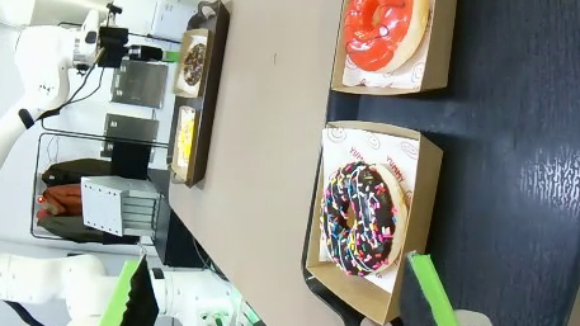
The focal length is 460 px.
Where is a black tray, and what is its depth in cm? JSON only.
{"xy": [520, 117], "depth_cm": 26.7}
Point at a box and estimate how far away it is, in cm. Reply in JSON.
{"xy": [424, 71], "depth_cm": 32.3}
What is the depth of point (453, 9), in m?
0.33
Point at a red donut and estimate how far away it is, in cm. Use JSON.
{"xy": [387, 8], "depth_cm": 37.1}
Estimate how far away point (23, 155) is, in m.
4.12
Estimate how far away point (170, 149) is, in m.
1.16
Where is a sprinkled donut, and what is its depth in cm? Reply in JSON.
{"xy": [362, 204], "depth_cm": 35.5}
